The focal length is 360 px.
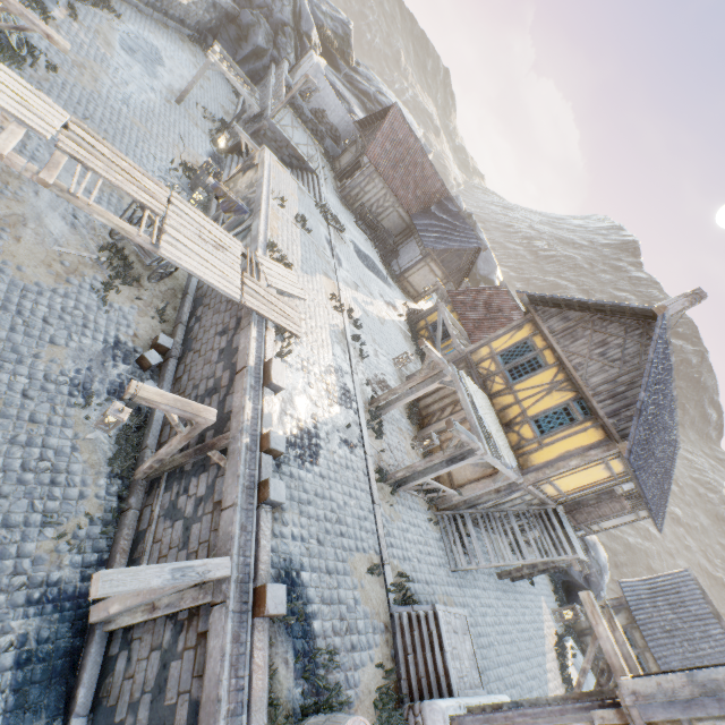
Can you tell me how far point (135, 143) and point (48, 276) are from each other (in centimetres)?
888

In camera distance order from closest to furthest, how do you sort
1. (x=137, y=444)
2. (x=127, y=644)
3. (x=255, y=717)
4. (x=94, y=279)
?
(x=255, y=717) → (x=127, y=644) → (x=137, y=444) → (x=94, y=279)

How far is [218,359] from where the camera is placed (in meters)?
9.48

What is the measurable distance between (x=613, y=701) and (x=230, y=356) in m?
9.61

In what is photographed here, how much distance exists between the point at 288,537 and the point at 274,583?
3.88 ft

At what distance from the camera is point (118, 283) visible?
10.6m

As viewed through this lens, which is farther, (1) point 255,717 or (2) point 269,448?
(2) point 269,448

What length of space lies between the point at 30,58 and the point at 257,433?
15653 millimetres

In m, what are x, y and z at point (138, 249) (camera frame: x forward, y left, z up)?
(10.52, 6.49, 3.27)

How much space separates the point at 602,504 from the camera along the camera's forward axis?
47.2 ft

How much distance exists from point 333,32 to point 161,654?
46950 mm

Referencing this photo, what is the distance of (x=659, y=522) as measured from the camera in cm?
1730

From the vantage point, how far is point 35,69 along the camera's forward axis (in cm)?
1223

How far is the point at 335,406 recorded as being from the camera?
34.7 feet

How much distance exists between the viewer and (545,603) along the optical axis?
17.0 m

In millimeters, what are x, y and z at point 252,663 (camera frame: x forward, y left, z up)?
(5059, 1541, -4197)

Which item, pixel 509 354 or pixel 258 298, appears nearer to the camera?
pixel 258 298

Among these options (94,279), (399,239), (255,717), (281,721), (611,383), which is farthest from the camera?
(399,239)

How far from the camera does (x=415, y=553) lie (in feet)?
33.1

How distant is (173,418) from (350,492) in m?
4.58

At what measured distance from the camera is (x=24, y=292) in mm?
8398

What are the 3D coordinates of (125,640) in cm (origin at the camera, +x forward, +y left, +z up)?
(611, 400, -469)

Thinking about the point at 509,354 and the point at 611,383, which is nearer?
the point at 611,383
